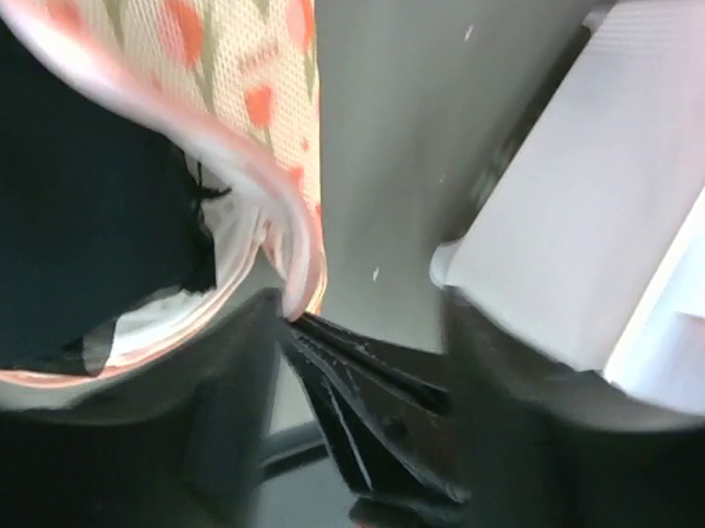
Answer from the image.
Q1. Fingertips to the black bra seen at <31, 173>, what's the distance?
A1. 0.134 metres

